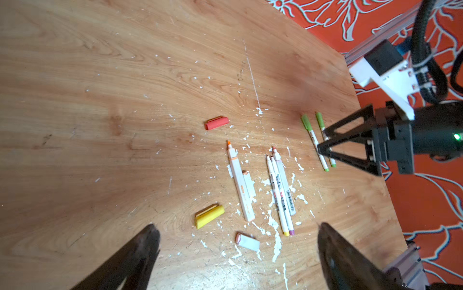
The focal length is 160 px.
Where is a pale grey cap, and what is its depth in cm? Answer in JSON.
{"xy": [248, 241], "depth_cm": 23.5}
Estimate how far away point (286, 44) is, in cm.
48.1
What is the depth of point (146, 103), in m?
0.23
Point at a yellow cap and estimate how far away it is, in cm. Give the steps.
Location: (209, 216)
Edge pixels: (194, 223), (222, 205)
Size in pixels = √((222 − 194)² + (223 − 205)²) = 33 px
Real size ≈ 4.2 cm
Depth = focal length × real size ÷ size in pixels = 160 × 4.2 ÷ 33 = 20.4 cm
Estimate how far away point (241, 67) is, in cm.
34.8
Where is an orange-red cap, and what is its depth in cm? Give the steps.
Location: (216, 122)
Edge pixels: (205, 126), (228, 118)
Size in pixels = √((228 − 205)² + (126 − 118)²) = 24 px
Real size ≈ 4.1 cm
Depth = focal length × real size ÷ size in pixels = 160 × 4.1 ÷ 24 = 27.3 cm
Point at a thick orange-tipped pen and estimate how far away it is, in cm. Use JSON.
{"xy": [241, 183], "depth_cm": 25.6}
